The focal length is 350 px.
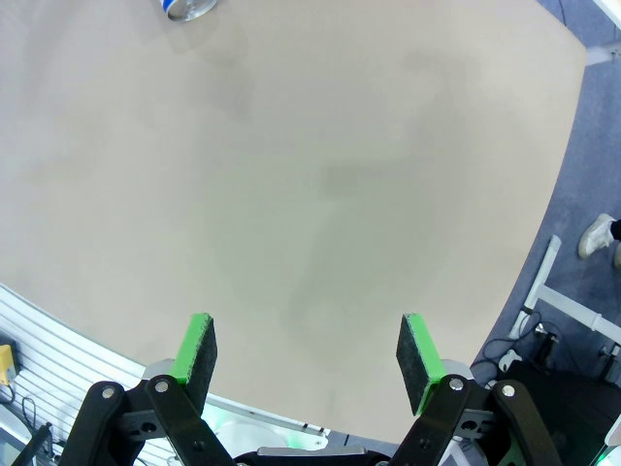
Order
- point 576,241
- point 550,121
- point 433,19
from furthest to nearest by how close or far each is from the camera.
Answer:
point 576,241
point 550,121
point 433,19

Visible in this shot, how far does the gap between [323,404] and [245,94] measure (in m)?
0.346

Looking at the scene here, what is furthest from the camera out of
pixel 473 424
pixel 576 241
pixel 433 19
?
pixel 576 241

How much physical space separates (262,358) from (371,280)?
5.66 inches

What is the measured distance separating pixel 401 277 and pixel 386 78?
203mm

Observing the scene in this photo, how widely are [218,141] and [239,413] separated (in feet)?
1.152

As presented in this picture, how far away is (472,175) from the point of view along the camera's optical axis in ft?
1.119

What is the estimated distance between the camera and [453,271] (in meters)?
0.359

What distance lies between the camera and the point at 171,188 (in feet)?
1.064

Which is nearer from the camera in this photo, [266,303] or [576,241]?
[266,303]

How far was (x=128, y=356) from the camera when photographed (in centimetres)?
35.9

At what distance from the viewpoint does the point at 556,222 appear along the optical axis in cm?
127.3

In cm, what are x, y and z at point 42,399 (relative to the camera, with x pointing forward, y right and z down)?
(50.7, -54.3, 32.3)

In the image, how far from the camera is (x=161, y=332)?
0.351 meters

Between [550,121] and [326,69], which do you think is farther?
[550,121]

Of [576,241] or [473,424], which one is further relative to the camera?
[576,241]

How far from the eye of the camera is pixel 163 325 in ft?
1.146

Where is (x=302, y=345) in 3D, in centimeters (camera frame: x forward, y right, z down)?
(36.3, -1.0, 11.2)

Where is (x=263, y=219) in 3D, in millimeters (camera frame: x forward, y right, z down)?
(335, -46, -19)

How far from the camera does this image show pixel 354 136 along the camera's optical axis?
0.326 metres

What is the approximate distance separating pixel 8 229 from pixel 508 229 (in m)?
0.598

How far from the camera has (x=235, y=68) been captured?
0.308 m

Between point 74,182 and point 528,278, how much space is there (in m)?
1.562
